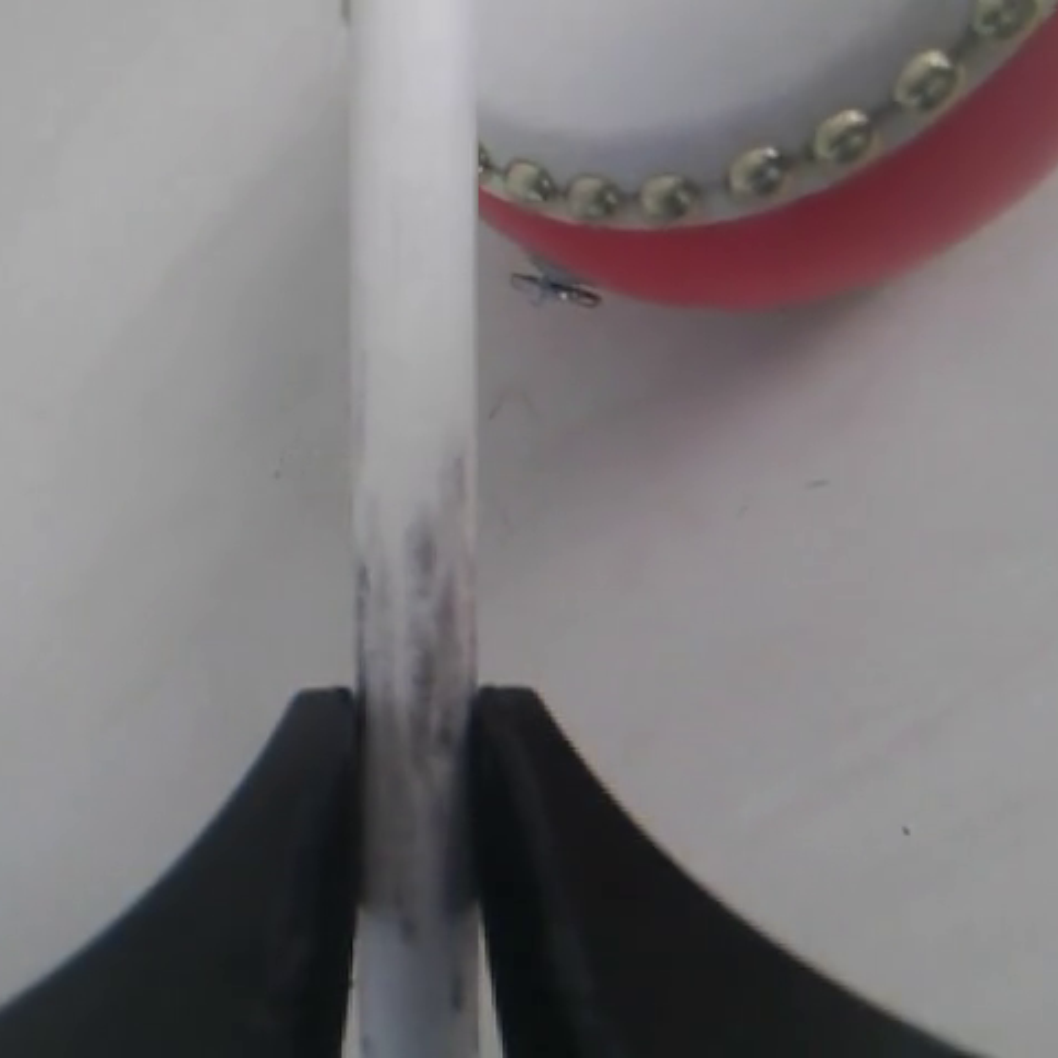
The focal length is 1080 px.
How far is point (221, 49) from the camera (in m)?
0.33
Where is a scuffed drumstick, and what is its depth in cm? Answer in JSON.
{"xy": [413, 375], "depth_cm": 10.6}
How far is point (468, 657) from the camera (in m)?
0.11
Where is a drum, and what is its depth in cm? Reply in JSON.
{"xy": [783, 232], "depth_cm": 16.5}
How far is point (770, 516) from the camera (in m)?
0.25
